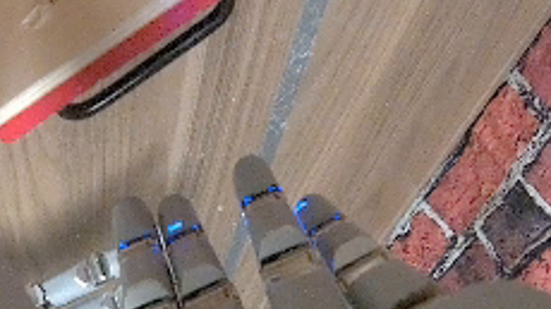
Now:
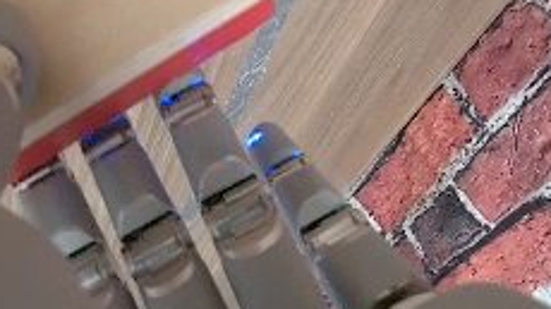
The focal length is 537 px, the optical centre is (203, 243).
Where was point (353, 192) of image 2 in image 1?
[423, 196]
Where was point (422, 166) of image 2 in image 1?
[490, 164]
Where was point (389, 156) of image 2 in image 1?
[457, 158]
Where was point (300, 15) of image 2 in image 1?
[340, 3]
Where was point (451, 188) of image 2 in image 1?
[520, 183]
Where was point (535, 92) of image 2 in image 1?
out of view
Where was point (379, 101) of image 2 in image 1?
[437, 96]
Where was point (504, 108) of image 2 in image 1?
out of view
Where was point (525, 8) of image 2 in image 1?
out of view
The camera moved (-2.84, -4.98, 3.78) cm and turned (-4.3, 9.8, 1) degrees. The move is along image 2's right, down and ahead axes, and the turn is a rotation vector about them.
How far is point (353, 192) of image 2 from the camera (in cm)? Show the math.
Match in image 1: (423, 196)
Lens distortion: small
With the camera's turn undone = (423, 196) rotated by (4.3, -9.8, -1) degrees = (322, 156)
Parallax in y = 156 - 192 = -36 px
Pixels from centre = 156 - 243 = -87 px
Depth = (focal length × move down - pixels from centre × move ahead) / parallax = (537 × (-4.98) - (-87) × 3.78) / (-36) = (-2674.26 - (-328.86)) / (-36) = -2345.4 / (-36) = 65.2 cm
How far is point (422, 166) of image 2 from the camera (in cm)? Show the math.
Match in image 1: (490, 164)
Lens distortion: small, but non-square pixels can throw off triangulation
Depth ≈ 55.4 cm
